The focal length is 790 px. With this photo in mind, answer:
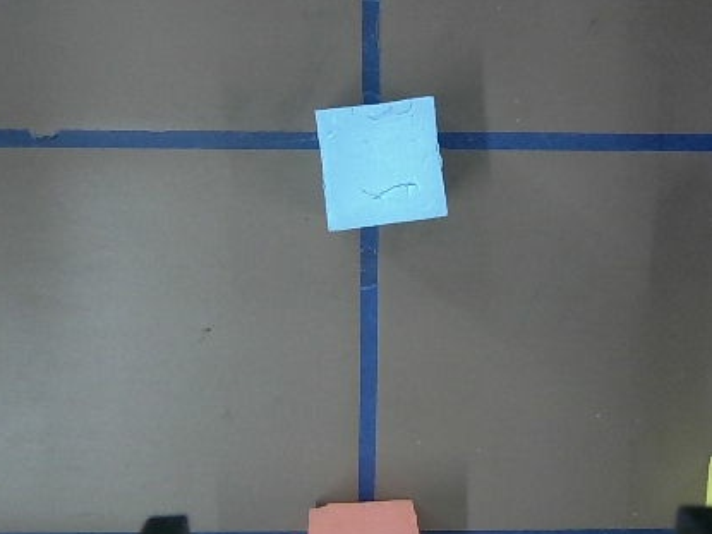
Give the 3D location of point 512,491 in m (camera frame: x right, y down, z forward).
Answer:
(0.094, 0.135, 0.482)

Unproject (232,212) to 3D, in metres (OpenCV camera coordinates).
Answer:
(-0.070, -0.031, 0.451)

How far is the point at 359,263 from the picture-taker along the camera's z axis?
17.98 inches

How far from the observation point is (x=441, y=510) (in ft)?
1.586

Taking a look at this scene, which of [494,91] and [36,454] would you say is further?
[36,454]

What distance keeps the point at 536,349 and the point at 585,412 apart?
50 mm

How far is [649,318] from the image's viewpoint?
46.4 cm

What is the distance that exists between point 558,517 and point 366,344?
0.524ft

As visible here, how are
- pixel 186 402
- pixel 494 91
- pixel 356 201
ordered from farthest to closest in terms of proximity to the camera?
pixel 186 402 → pixel 494 91 → pixel 356 201

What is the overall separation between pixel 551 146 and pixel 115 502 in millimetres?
329

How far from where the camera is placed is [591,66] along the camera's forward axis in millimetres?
438

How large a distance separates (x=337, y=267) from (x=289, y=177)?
0.058 metres

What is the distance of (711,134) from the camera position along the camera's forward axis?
1.462 ft

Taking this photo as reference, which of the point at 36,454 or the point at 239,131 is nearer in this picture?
the point at 239,131

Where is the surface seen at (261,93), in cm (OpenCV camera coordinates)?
(-5.2, -9.7, 43.9)

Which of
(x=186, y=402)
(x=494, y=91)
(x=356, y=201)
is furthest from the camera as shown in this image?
(x=186, y=402)

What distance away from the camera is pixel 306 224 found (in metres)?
0.452

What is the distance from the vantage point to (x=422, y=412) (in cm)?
47.3

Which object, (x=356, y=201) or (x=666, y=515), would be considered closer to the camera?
(x=356, y=201)

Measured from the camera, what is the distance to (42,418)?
470 mm

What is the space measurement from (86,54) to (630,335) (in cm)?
34.9

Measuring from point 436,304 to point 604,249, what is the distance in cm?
10.3

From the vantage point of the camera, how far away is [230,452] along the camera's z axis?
475 millimetres
